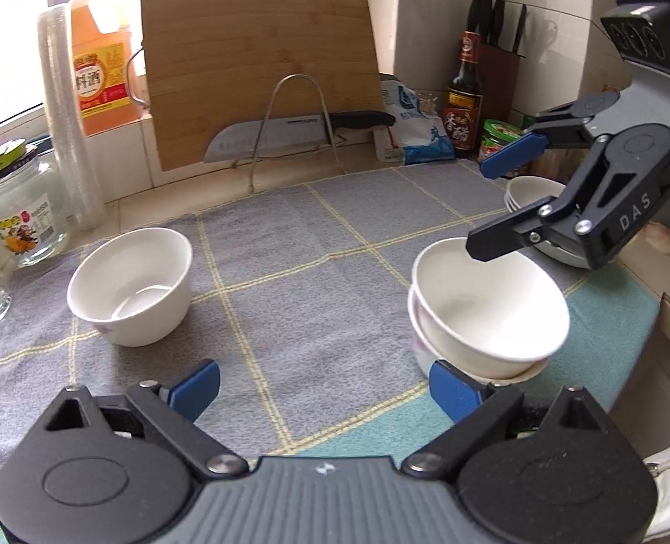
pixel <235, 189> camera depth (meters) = 0.45
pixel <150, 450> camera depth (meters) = 0.06
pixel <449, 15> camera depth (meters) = 0.52
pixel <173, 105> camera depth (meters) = 0.35
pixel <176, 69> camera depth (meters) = 0.34
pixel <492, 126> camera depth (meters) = 0.53
